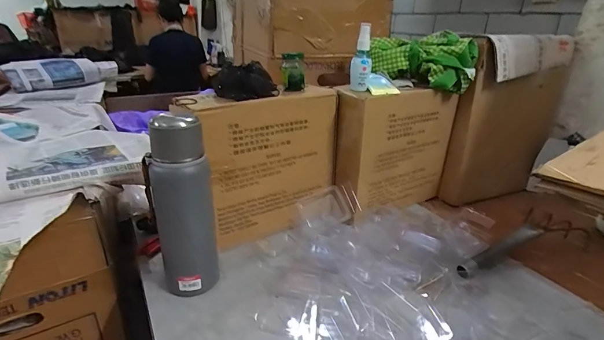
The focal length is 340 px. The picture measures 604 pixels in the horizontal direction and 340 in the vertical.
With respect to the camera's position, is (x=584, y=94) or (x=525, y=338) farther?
(x=584, y=94)

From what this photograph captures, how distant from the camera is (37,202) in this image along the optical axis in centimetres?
50.0

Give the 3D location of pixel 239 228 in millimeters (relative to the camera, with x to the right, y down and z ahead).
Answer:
(-117, 110, 648)

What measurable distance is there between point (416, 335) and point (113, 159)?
553 millimetres

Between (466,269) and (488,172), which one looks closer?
(466,269)

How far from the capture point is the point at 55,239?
1.809ft

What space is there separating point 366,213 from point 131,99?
122.3cm

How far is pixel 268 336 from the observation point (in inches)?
18.66

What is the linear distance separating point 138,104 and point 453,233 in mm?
1379

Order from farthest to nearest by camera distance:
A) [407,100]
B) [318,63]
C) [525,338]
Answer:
[318,63] → [407,100] → [525,338]

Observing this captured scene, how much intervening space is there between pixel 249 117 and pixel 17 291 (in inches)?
18.20

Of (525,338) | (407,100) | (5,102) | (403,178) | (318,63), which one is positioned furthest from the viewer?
(5,102)

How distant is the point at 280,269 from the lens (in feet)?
1.96

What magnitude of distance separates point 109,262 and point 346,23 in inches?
28.62

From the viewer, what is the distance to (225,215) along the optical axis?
0.62 metres

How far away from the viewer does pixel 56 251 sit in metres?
0.56

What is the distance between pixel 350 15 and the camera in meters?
0.83

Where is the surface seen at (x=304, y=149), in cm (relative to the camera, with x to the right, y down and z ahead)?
(0.4, -4.0, 67.0)

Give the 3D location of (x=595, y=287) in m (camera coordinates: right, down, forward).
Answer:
(0.527, 0.210, 0.619)

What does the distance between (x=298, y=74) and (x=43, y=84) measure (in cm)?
120.6

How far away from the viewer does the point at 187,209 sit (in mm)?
521

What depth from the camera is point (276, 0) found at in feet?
2.54

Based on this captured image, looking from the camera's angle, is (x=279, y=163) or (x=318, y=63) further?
(x=318, y=63)
